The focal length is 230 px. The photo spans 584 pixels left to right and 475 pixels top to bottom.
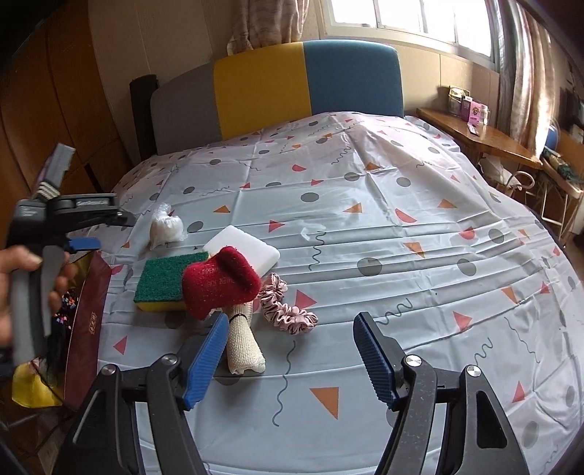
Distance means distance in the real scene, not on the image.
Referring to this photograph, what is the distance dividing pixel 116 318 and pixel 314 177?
0.424 metres

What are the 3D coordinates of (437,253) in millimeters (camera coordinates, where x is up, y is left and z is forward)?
(2, -197, 256)

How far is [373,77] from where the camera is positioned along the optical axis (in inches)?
24.31

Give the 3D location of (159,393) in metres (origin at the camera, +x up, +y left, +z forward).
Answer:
(-0.044, 0.042, 0.053)

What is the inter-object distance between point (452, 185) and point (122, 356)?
578 millimetres

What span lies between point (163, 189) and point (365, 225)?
0.499 m

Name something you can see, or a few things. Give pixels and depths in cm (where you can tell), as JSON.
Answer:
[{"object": "mesh roll", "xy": [243, 344]}, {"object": "patterned bed cover", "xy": [365, 227], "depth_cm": 30.7}, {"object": "headboard", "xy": [277, 91], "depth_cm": 70.2}]

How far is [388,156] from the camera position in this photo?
0.402m

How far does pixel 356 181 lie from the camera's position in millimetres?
391

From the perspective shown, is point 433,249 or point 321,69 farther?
point 321,69

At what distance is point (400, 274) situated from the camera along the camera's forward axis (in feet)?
0.806

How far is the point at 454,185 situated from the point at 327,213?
0.251 m

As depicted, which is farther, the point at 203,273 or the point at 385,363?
the point at 203,273

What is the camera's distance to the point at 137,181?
0.582 m

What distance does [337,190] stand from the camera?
37.8cm

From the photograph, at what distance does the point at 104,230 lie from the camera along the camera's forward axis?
43.5 centimetres

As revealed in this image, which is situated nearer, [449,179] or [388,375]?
[388,375]

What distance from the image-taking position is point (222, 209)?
38.7cm
